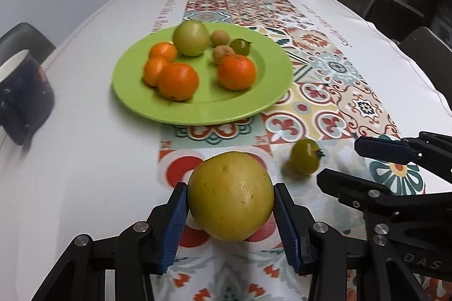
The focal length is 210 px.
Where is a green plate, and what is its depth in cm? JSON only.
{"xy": [267, 94], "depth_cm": 20.6}
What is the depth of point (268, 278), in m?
0.12
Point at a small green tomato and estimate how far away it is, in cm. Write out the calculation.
Pixel: (305, 161)
Endpoints: (299, 172), (313, 140)
Size in the image = √((313 - 299)² + (172 - 140)²) = 35 px
Actual size ≈ 2.8 cm
Depth = focal length × actual size / size in the image = 210 × 2.8 / 35 = 16.8 cm
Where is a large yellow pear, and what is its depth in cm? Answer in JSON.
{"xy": [231, 196], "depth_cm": 9.5}
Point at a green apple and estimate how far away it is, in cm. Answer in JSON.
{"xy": [191, 38], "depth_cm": 23.7}
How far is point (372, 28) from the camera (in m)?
0.49
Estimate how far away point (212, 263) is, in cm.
12.5
